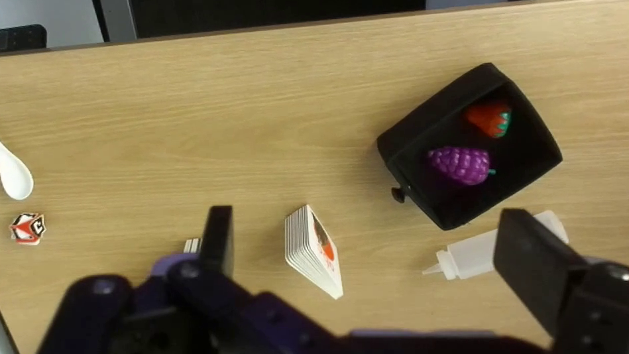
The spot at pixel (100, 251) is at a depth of 71.4 centimeters.
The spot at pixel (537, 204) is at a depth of 71.3 centimeters.
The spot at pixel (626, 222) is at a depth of 73.6 centimeters.
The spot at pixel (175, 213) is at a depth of 68.9 centimeters.
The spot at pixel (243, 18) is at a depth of 132.2 centimeters.
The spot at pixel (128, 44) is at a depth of 56.9 centimeters.
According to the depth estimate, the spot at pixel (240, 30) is 57.5 centimeters from the camera.
